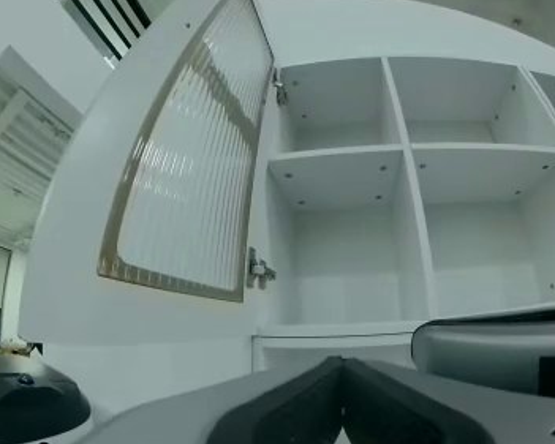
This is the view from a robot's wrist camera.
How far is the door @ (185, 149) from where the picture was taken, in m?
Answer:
0.259
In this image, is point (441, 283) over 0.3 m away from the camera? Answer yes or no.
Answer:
Yes
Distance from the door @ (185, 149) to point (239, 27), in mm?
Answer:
284
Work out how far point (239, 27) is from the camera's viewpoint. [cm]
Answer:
37.1
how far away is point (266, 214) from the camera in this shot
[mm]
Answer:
463
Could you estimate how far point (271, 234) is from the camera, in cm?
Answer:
47.5
